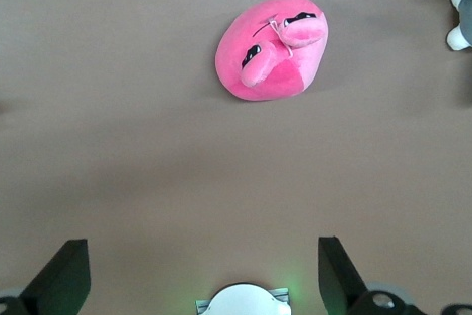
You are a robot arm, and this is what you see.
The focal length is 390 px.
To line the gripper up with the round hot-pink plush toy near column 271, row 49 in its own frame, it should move 7 cm to the right and 9 cm up.
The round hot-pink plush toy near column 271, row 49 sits 37 cm from the gripper's fingertips.
